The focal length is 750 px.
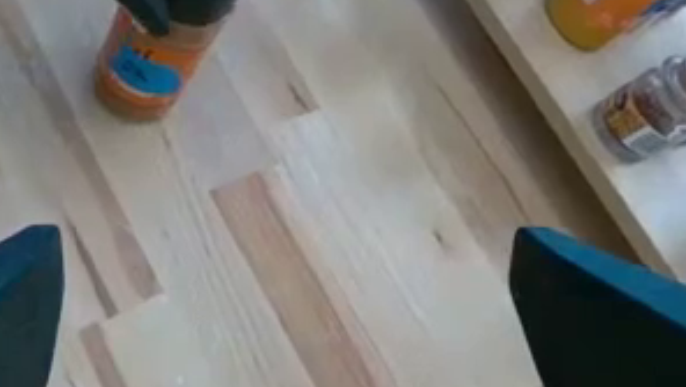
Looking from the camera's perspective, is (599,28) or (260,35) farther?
(599,28)

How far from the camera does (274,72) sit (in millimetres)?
410

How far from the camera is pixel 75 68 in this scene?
349mm

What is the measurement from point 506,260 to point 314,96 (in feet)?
0.456

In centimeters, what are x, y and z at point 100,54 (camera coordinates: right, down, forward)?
(-11.5, -6.6, 33.9)

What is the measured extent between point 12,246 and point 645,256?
15.70 inches

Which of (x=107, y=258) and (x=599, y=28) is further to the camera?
(x=599, y=28)

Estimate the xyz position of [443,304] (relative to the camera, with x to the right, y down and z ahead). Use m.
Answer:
(0.049, 0.056, 0.402)

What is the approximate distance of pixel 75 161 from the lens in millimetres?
330

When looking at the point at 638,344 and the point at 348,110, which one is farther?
the point at 348,110

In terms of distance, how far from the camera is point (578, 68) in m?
0.467

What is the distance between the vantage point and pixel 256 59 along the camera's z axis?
1.337 feet

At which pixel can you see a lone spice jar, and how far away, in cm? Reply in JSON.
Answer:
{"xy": [144, 70], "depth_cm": 32.0}

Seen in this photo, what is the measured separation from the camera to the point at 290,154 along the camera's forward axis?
0.393 m

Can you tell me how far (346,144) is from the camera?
1.358 feet

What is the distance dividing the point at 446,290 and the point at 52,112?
218 millimetres

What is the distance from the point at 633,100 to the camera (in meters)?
0.428

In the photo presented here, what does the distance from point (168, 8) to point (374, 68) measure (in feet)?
0.625
